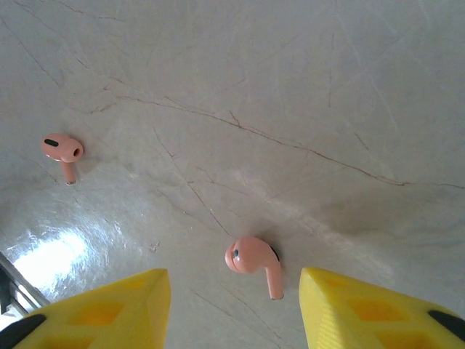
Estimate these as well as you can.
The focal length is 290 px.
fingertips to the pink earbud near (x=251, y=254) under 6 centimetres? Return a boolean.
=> true
